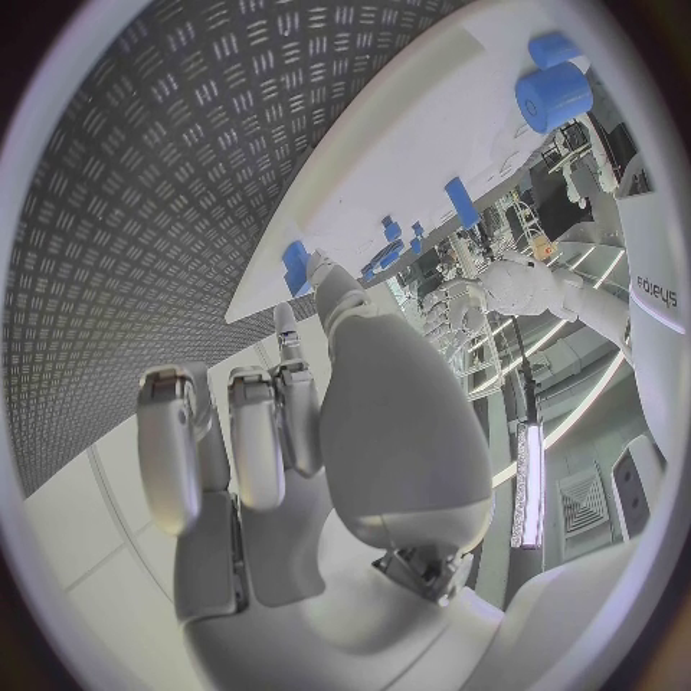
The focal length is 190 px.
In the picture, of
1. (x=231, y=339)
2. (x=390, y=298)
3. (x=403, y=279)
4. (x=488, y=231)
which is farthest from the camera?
(x=403, y=279)

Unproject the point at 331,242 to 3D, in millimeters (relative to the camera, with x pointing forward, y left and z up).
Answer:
(145, 6, 66)

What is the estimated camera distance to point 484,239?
69.0 centimetres

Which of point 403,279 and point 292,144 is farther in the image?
point 403,279

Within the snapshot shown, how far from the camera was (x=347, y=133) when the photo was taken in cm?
6.0

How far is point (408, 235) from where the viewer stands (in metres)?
0.279

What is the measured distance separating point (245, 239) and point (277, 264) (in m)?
0.044

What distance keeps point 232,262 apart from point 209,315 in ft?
0.190

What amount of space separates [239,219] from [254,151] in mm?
32

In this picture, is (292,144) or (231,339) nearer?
(292,144)

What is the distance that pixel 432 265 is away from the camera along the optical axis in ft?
6.001

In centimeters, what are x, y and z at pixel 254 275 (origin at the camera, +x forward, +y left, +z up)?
(13.1, 6.3, 4.1)

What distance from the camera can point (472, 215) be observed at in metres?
0.126

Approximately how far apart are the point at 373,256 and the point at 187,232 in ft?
0.836

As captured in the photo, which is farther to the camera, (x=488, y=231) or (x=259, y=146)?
(x=488, y=231)

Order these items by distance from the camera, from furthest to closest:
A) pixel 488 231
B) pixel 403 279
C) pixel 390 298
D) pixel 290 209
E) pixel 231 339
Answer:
pixel 403 279 > pixel 390 298 > pixel 488 231 > pixel 231 339 > pixel 290 209

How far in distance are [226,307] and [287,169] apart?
0.360ft

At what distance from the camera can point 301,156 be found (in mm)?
69

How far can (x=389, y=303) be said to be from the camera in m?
1.324

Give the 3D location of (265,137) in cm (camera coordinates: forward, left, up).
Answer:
(5.2, 2.7, 6.1)

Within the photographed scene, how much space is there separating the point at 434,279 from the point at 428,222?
6.056 feet

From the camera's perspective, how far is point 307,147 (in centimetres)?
6.6

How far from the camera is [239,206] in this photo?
0.240 feet
